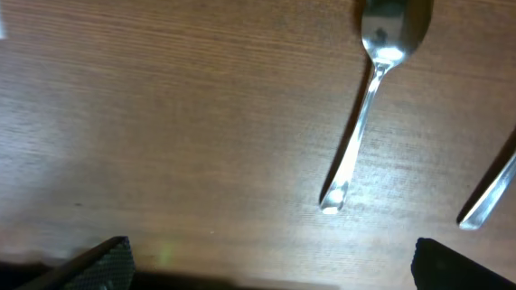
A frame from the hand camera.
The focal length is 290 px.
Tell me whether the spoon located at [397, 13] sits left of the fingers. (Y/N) N
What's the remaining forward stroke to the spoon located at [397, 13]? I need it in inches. Approximately 4.9 inches
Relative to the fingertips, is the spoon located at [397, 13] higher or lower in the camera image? Higher
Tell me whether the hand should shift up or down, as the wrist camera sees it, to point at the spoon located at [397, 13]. Up
